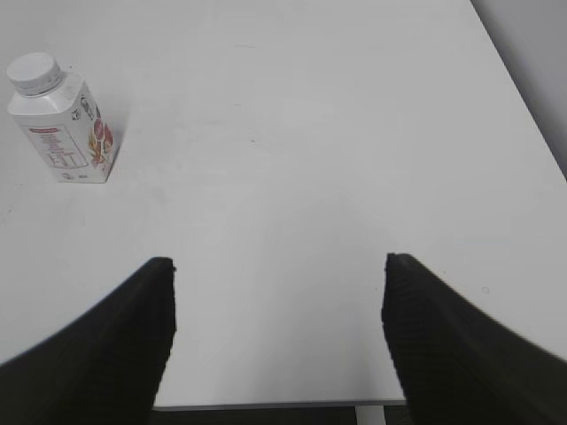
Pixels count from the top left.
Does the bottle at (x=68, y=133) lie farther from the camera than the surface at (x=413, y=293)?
yes
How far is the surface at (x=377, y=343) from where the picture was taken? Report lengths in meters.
0.345
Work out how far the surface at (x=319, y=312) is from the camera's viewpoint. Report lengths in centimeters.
36.1
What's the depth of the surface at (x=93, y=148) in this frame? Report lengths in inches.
16.5
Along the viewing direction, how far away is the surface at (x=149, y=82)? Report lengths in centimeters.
54.6
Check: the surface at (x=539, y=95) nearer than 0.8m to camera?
yes
